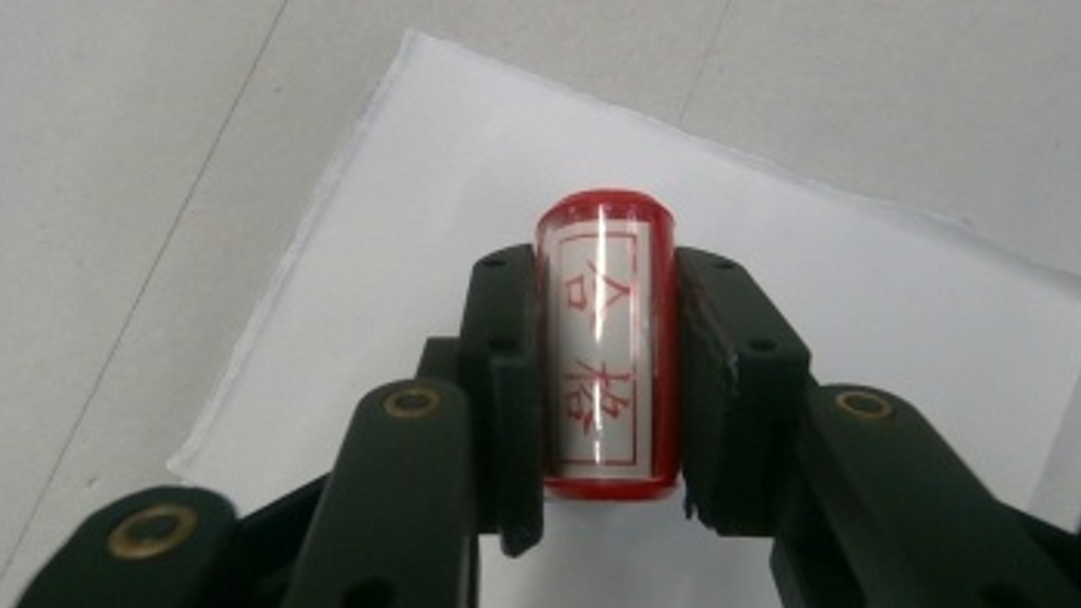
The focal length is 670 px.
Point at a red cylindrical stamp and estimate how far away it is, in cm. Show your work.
Position in the image: (606, 226)
Edge pixels: (602, 192), (614, 497)
Apparent size = sqrt((614 - 602)**2 + (497 - 192)**2) = 305 px
Physical size ~ 4.8 cm
Distance from the camera = focal length * physical size / apparent size = 670 * 4.8 / 305 = 10.5 cm
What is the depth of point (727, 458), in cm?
8.7
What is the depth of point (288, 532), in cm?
7.5
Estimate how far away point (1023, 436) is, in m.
0.128
